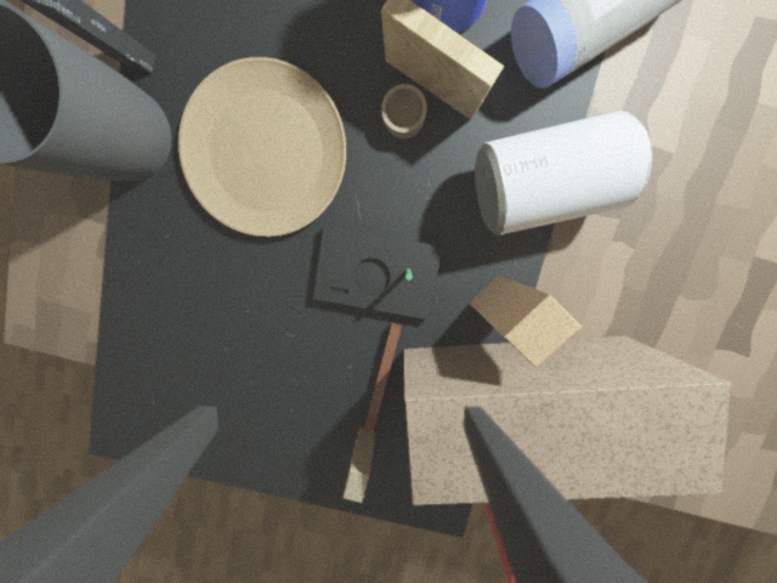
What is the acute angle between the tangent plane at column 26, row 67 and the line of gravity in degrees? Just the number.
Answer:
2
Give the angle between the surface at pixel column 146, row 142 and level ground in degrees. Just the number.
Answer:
85
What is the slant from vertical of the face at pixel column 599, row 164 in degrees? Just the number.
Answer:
87
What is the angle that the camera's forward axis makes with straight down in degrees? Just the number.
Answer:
9
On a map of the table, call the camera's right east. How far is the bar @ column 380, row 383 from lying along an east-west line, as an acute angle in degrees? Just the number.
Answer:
76
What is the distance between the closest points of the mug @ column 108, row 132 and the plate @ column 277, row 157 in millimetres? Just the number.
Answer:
13
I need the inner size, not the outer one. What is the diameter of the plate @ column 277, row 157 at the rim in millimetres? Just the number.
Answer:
149
